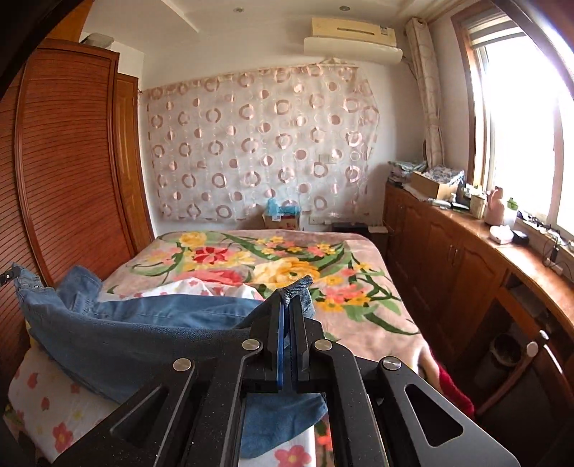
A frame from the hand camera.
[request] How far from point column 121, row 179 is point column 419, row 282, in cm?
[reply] 214.3 cm
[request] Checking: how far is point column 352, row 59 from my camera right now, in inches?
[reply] 59.1 in
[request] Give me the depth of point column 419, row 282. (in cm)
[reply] 146.9 cm
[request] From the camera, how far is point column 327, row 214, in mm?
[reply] 2102 mm
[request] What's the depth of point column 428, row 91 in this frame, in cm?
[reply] 129.9 cm
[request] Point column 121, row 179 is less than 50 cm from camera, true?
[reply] no
